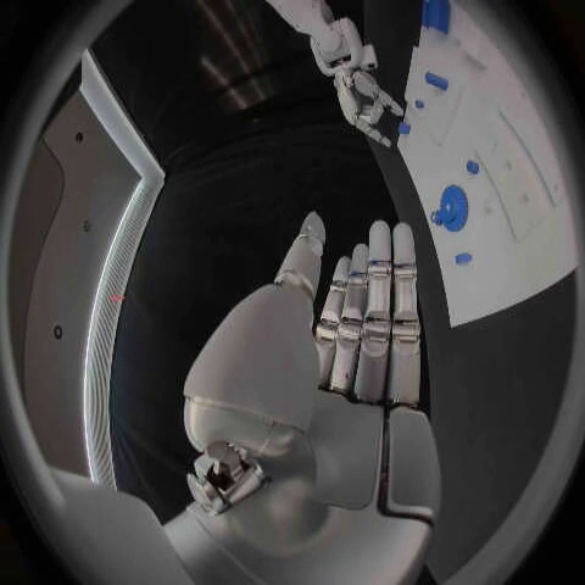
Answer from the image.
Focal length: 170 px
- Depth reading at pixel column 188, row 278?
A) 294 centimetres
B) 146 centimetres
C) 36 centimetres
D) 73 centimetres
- D
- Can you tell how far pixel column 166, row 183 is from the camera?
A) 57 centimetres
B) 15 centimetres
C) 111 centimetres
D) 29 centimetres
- C
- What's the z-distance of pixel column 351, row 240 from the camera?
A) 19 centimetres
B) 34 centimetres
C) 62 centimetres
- C
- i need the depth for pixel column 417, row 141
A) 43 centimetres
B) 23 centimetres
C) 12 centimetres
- B
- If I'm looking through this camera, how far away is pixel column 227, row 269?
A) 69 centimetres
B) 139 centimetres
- A
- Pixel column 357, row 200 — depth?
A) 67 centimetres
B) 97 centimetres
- A
